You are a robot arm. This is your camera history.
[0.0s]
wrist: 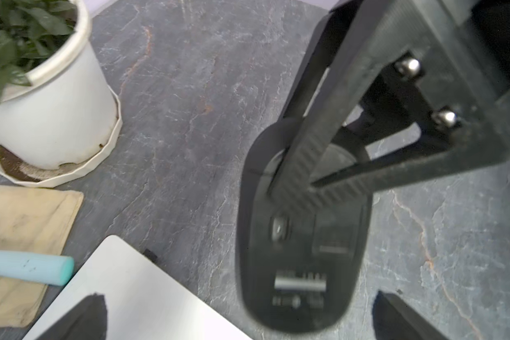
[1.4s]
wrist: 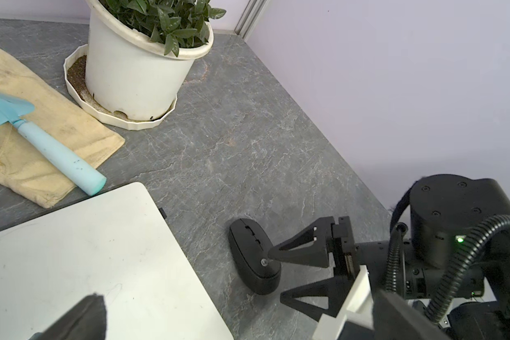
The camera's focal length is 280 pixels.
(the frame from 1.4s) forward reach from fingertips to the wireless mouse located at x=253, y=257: 20 centimetres
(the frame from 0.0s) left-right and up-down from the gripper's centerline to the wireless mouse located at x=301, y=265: Right by 3 centimetres, up by 0 centimetres
